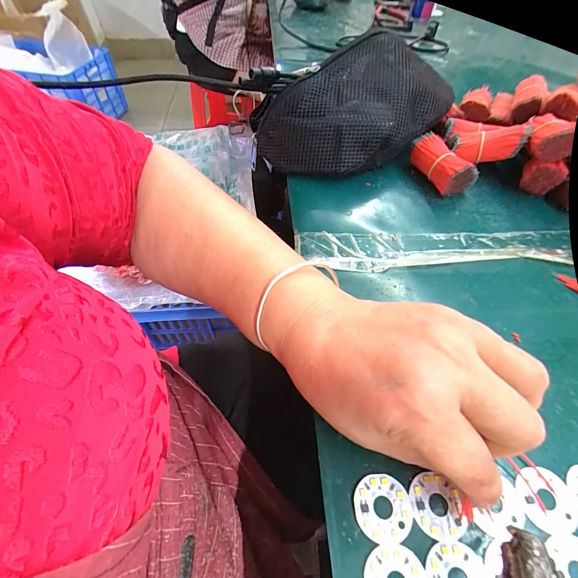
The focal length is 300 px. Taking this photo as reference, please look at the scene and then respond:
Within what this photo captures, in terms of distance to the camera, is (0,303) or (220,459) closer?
(0,303)

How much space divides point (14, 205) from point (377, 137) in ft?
0.995

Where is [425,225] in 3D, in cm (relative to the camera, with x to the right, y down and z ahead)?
(13.5, -6.3, 30.0)

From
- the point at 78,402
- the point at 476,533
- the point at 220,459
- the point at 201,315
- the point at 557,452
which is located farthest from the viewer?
the point at 201,315

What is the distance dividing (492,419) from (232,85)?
1.199 metres

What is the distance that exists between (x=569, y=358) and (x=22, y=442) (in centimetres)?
31.9

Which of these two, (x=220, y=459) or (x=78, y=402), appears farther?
(x=220, y=459)

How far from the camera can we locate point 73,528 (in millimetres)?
113

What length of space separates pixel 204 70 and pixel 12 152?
4.017 ft

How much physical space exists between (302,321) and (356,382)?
0.166 ft

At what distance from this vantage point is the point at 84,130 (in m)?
0.197

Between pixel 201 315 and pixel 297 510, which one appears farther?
pixel 201 315

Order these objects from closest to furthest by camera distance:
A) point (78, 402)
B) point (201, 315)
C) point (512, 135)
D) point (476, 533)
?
point (78, 402), point (476, 533), point (512, 135), point (201, 315)

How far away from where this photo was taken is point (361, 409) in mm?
142

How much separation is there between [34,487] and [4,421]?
0.025 metres

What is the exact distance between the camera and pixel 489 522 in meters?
0.162

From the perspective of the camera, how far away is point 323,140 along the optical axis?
31.6 centimetres

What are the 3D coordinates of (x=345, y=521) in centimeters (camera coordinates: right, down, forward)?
(3.0, 12.4, 16.3)

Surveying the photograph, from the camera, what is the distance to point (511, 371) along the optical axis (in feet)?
0.462

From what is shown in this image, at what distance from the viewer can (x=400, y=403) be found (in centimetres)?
13.0

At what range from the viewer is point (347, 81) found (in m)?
0.316

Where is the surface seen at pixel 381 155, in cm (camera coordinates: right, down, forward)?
(10.0, -14.5, 33.0)

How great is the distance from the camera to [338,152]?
316 mm
